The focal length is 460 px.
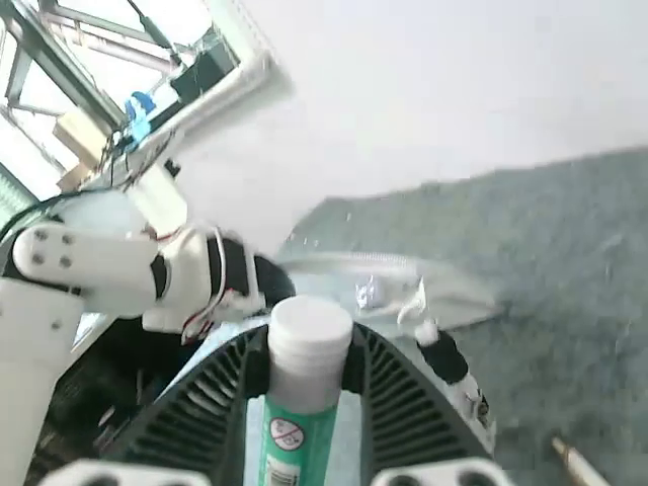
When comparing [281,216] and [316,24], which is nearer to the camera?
[316,24]

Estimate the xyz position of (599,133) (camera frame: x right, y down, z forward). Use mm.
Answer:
(291, -121, 501)

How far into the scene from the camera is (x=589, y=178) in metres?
0.462

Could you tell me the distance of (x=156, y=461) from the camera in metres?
0.078

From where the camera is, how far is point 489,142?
1.904 ft

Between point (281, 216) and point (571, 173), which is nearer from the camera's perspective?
point (571, 173)

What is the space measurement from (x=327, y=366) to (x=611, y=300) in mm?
315

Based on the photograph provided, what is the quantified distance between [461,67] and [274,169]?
45.8 cm

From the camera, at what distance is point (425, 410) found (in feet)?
0.301

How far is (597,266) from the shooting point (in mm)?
375

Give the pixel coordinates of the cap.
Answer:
(309,326)

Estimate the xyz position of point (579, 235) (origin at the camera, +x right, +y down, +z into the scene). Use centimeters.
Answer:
(22.1, -0.8, 41.1)

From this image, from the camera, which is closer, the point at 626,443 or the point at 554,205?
the point at 626,443

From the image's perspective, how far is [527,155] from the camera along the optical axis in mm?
573

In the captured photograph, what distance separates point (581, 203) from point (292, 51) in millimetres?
433

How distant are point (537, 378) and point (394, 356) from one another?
27.6 cm

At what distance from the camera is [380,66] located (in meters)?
0.586

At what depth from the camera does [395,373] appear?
0.103 meters
